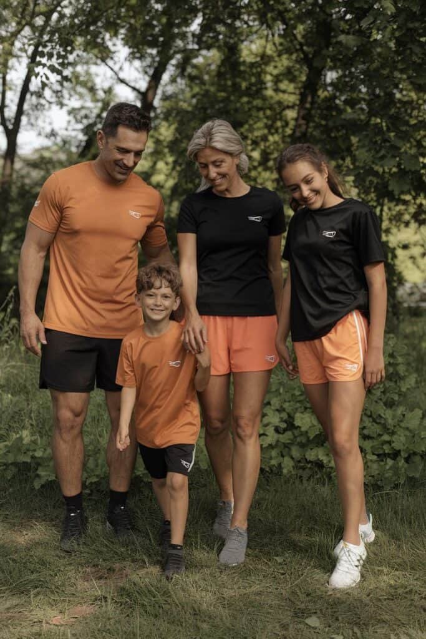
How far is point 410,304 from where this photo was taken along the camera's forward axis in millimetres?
10617

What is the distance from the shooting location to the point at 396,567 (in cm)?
372

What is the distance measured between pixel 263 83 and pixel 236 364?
282 inches

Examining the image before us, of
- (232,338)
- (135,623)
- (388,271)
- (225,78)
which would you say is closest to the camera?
(135,623)

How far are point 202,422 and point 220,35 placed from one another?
5745 millimetres

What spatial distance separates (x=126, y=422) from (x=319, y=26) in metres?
6.43

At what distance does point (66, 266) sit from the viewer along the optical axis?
401cm

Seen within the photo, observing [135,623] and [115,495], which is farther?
[115,495]

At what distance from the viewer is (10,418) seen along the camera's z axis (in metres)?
5.80

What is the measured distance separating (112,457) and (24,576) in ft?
2.71

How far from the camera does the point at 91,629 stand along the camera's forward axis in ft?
10.6

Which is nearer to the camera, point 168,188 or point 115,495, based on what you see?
point 115,495

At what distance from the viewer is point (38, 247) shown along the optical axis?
4004mm

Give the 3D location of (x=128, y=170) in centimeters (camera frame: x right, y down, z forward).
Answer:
(-44, -78, 398)

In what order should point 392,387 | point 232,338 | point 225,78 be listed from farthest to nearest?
point 225,78
point 392,387
point 232,338

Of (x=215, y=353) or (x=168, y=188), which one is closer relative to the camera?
(x=215, y=353)

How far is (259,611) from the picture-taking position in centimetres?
336

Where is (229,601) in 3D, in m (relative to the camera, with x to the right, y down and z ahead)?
(0.08, 1.28, 3.46)

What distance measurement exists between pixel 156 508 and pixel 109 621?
1325 millimetres

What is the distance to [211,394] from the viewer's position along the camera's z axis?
4.00 metres

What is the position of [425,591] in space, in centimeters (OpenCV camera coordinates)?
(97, 124, 348)

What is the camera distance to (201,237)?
386 centimetres

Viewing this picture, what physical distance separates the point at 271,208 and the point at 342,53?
390 cm
